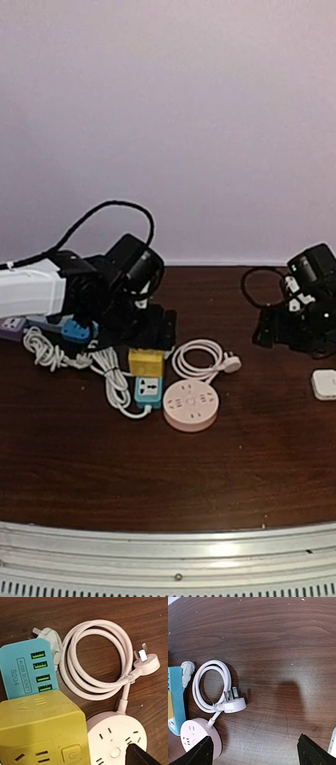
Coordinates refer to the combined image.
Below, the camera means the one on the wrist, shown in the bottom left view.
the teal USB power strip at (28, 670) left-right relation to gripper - left
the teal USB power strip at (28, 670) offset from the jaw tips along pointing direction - 72 mm
